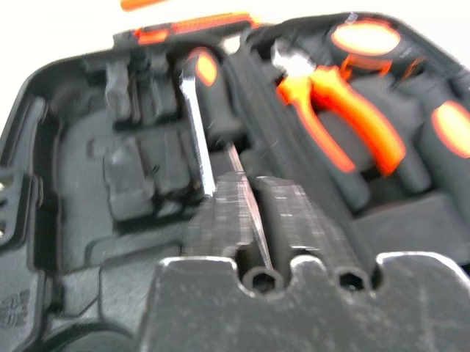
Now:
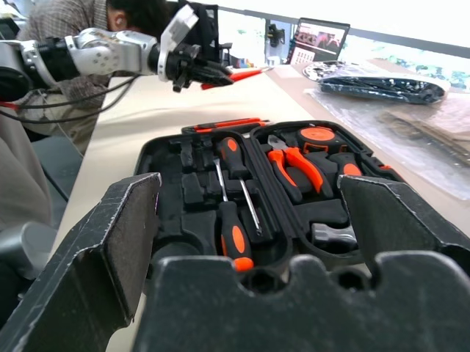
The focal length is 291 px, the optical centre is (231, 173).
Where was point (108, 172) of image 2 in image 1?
out of view
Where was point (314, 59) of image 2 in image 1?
out of view
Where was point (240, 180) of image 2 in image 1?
[230, 153]
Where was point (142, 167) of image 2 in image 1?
[20, 130]
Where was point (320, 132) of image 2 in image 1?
[370, 32]
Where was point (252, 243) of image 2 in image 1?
hidden
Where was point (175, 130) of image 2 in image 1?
[105, 37]
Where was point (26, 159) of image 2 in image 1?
out of view
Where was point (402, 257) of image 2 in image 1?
on the gripper
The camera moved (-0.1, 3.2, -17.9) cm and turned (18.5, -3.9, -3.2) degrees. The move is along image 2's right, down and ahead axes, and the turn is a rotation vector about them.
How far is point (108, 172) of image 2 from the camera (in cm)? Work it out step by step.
Same point in image 1: out of view, so can't triangulate
Depth ≈ 39.0 cm
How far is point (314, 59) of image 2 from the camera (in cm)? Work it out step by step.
Same point in image 1: out of view, so can't triangulate
Depth ≈ 106.7 cm
